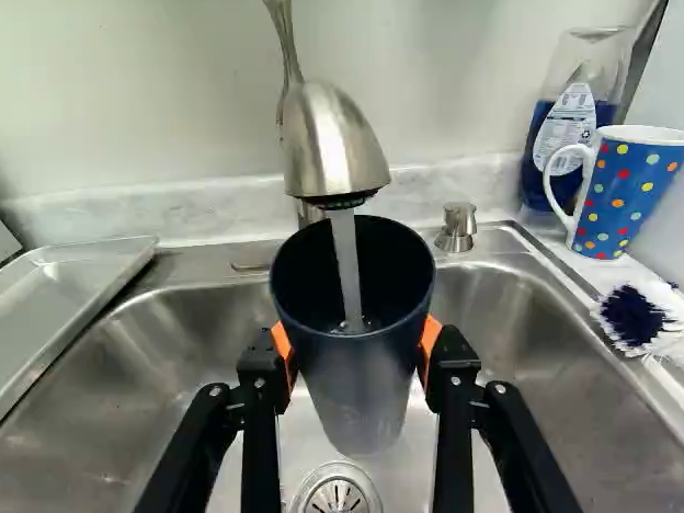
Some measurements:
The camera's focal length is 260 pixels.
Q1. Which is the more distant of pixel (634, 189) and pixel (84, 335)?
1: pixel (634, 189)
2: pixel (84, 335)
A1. 2

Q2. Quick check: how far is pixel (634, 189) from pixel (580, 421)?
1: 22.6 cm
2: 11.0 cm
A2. 1

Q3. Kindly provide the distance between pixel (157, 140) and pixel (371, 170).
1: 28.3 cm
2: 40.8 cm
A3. 2

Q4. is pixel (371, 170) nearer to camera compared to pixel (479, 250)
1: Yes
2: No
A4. 1

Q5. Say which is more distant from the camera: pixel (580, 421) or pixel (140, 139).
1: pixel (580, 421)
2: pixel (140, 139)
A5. 2

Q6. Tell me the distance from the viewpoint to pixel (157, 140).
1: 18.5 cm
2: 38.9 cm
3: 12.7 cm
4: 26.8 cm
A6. 2

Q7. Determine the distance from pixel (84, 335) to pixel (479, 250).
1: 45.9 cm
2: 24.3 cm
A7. 1

